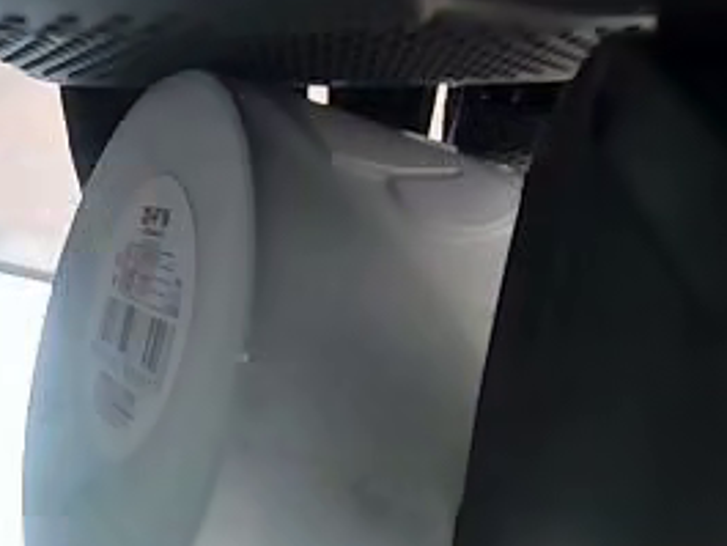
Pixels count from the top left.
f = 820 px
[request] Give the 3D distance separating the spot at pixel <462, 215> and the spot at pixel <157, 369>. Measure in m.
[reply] 0.03 m.
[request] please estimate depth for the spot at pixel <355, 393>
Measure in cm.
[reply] 7 cm.
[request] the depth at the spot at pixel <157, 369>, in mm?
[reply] 75 mm.
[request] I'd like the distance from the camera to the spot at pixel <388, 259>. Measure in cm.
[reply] 7 cm.
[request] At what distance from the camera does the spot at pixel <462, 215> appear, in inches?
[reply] 3 in.
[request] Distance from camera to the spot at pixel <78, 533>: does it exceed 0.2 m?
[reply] No.
